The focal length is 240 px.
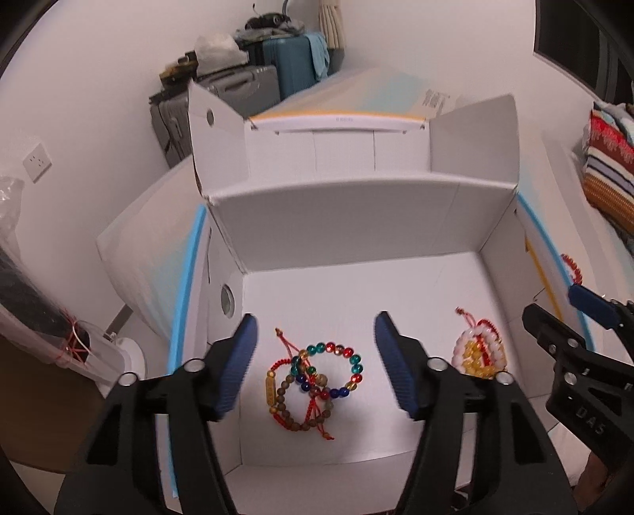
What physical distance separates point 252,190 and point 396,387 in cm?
18.0

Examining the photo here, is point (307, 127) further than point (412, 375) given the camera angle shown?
Yes

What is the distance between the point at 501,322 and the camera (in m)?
0.235

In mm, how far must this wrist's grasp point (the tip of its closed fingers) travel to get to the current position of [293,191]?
118

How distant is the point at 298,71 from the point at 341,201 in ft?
3.143

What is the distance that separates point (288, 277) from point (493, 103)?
1.174 feet

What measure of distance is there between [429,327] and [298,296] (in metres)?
0.152

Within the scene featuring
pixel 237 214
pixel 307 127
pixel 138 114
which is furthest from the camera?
pixel 138 114

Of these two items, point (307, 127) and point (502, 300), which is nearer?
point (502, 300)

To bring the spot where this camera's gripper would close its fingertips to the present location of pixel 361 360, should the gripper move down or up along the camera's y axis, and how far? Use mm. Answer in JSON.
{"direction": "down", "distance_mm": 66}

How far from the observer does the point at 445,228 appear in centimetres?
25.4

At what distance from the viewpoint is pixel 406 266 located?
28.9cm

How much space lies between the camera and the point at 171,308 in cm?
27.7

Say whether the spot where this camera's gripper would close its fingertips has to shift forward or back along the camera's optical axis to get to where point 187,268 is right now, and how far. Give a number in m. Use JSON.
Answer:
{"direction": "forward", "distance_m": 0.025}

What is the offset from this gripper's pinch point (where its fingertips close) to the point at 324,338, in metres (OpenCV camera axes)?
(0.009, 0.046, 0.113)

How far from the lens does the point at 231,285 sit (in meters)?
0.249

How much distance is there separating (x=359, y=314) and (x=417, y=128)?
1.197 feet

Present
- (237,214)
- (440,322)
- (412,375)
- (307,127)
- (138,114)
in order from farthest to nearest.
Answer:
(138,114), (307,127), (440,322), (237,214), (412,375)

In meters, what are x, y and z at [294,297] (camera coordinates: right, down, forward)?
(-0.024, 0.042, 0.271)

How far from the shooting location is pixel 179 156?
0.681m

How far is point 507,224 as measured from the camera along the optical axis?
22.9 centimetres

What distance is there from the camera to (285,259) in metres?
0.275

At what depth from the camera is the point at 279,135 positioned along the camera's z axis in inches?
14.97

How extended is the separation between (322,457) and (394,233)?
0.243 m

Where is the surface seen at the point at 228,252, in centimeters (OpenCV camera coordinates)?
(-9.3, -0.9, 24.7)

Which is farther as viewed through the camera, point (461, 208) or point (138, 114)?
point (138, 114)

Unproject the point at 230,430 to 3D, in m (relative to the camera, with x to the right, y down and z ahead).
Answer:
(-0.077, 0.154, 0.172)
